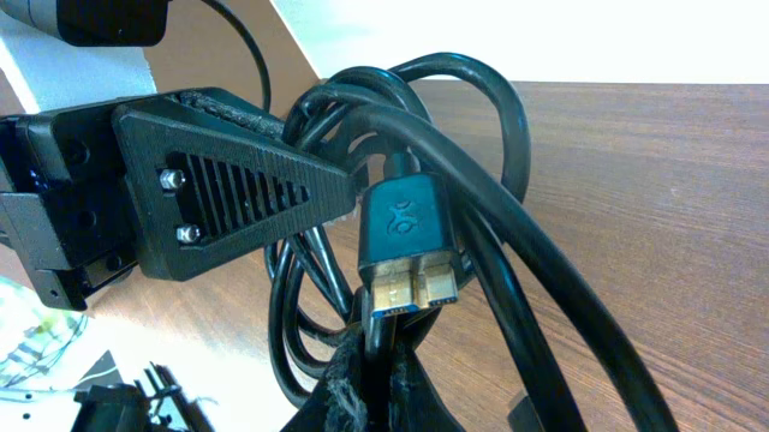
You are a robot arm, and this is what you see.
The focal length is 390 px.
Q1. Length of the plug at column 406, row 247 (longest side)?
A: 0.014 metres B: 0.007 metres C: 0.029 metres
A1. C

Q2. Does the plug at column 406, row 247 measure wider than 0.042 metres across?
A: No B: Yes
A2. A

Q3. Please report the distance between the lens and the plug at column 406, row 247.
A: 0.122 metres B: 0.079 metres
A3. B

